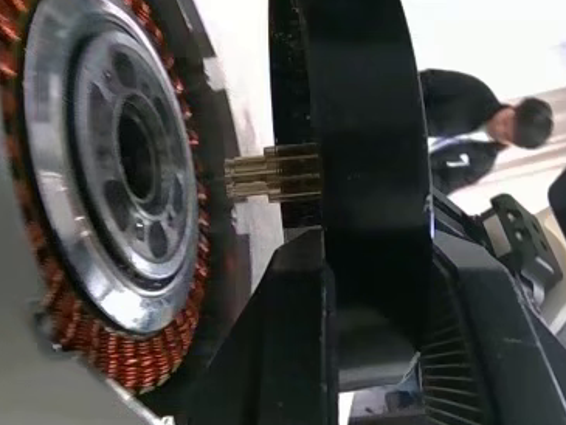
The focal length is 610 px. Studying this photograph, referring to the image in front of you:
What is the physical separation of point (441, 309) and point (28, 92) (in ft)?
0.206

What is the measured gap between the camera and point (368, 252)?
0.079m

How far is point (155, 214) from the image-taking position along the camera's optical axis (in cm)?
11.8

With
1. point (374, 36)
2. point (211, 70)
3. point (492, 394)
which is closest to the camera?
point (492, 394)

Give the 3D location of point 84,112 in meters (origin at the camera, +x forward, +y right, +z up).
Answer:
(0.097, -0.031, 0.016)

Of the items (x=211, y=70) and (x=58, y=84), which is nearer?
(x=58, y=84)

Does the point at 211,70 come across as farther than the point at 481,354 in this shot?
Yes

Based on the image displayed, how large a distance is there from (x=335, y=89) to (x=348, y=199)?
0.047ft

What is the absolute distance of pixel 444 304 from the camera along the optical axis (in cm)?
7.4

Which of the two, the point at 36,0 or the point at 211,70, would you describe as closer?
the point at 36,0

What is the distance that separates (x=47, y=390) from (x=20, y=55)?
1.80 inches

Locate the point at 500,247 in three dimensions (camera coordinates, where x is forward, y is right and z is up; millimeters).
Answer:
(232, 84, -14)

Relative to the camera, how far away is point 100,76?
4.07 inches

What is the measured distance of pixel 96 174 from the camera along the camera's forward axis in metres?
0.098

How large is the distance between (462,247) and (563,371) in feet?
0.080

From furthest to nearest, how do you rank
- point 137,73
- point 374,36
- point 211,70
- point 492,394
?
point 211,70
point 137,73
point 374,36
point 492,394

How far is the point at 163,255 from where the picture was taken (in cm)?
11.9

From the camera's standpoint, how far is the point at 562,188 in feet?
0.815

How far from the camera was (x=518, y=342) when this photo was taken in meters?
0.065

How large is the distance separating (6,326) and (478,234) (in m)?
0.193

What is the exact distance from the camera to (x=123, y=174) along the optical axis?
107mm

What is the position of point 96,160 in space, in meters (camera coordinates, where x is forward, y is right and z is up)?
(0.099, -0.030, 0.008)

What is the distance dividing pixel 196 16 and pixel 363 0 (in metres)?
0.065
